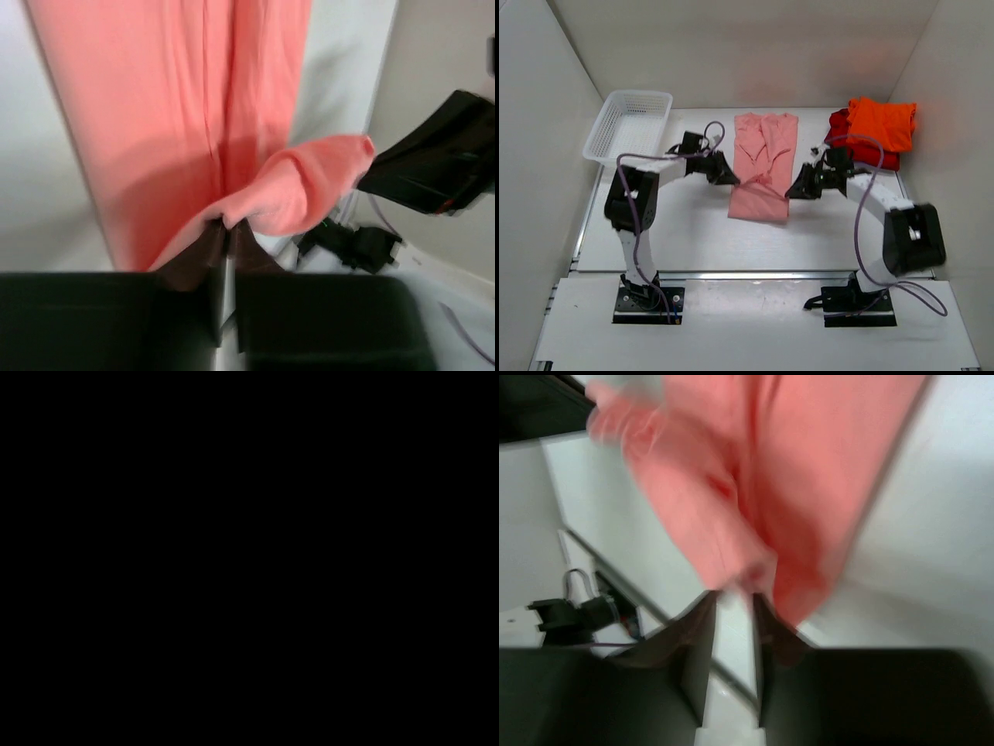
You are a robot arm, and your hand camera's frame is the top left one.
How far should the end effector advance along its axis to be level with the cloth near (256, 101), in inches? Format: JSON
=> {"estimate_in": 4.8}
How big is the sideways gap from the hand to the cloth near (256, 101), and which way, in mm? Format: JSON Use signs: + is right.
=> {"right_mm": 16}
